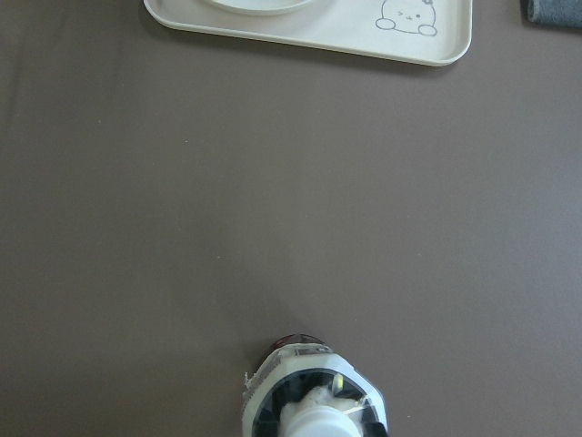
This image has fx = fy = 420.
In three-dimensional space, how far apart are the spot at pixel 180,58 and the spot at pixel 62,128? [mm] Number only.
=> 121
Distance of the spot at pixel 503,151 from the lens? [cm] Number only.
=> 38.9
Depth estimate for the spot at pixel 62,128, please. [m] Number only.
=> 0.369
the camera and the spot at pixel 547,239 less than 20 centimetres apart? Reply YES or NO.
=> NO
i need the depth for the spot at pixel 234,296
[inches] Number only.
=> 13.7
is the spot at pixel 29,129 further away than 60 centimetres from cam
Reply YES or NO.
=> NO
